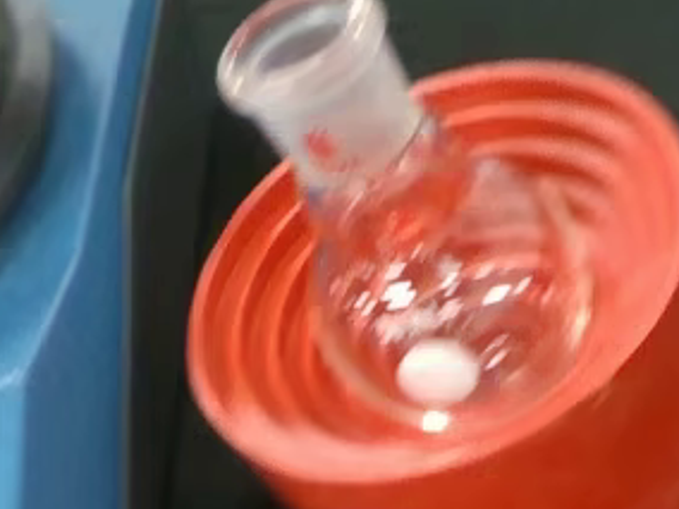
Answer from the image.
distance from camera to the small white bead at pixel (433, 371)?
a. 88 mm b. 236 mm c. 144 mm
b
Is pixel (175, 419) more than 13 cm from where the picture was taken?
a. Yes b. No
a
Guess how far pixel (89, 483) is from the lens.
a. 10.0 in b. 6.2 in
a
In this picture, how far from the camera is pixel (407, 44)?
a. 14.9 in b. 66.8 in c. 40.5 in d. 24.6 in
a
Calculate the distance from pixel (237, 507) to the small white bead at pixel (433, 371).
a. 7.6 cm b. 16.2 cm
a
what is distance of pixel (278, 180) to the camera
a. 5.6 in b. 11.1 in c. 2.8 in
b
